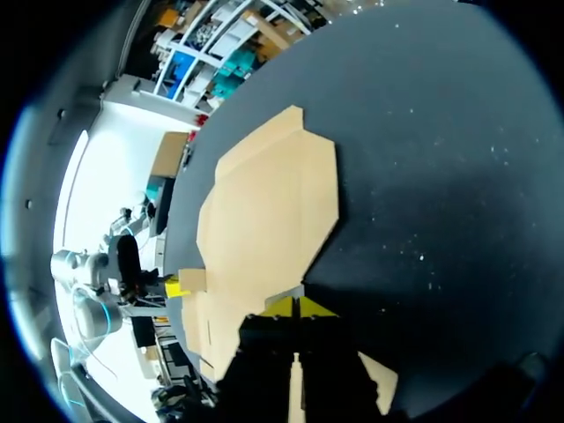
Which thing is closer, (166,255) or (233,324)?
(233,324)

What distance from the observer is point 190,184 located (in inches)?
16.43

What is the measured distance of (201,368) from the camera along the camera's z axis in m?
0.239

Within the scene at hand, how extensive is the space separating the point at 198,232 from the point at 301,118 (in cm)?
24.7

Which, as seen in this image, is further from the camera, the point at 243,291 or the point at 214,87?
the point at 214,87

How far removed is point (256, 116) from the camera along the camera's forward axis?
0.767 ft

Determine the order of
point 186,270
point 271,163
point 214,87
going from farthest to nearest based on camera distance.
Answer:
point 214,87, point 186,270, point 271,163

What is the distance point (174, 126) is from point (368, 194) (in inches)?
147.27

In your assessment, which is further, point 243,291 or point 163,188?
point 163,188

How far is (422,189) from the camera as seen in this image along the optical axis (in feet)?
0.286

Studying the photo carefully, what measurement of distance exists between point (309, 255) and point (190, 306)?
0.274m

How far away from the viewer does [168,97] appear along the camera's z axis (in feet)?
6.671

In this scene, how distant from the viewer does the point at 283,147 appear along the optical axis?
176 mm

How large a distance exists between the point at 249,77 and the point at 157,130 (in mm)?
3332

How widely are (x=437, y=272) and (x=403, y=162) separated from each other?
0.069 meters

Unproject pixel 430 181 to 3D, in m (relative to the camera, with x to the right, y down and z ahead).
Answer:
(0.079, -0.026, 0.084)

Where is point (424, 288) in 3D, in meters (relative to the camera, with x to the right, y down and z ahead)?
(0.071, 0.034, 0.079)

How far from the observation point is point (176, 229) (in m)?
0.450

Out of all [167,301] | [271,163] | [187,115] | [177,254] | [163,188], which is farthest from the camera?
[187,115]

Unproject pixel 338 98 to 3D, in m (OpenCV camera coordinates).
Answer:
(0.040, -0.118, 0.138)

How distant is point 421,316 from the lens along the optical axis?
0.076m

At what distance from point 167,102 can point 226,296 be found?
3.736 metres

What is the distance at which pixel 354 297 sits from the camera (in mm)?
107
